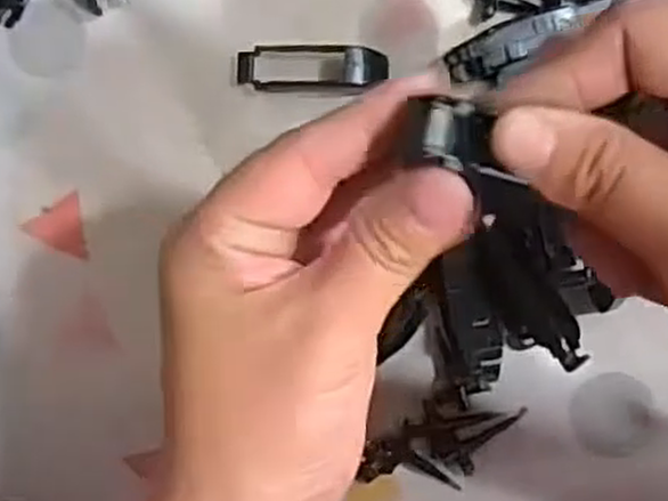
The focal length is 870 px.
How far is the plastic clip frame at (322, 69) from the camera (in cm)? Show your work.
Opposite edges: (236, 68), (389, 68)
Actual size ≈ 5.9 cm
Apparent size = 389 − 236 = 153 px
Depth = focal length × actual size ÷ apparent size = 870 × 5.9 ÷ 153 = 33.5 cm
